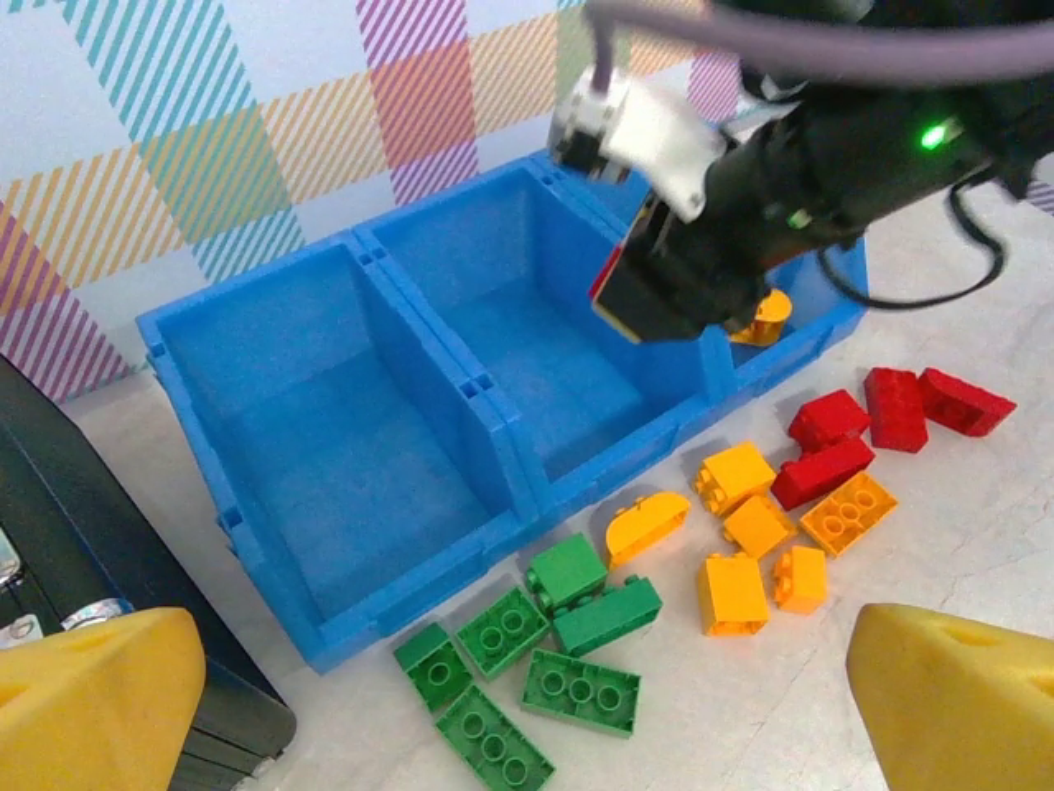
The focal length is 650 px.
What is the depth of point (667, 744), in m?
0.364
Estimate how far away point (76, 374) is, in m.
0.520
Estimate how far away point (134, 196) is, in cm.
45.7
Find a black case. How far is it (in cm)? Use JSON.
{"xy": [86, 544], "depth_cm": 22.4}
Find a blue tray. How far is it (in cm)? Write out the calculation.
Pixel: (404, 396)
Opposite edges: (403, 209), (592, 501)
Apparent span = sqrt((592 - 403)**2 + (501 - 209)**2) = 348 px
Real span ~ 24.7 cm
Distance from the camera = focal length * real span / apparent span = 650 * 24.7 / 348 = 46.1 cm
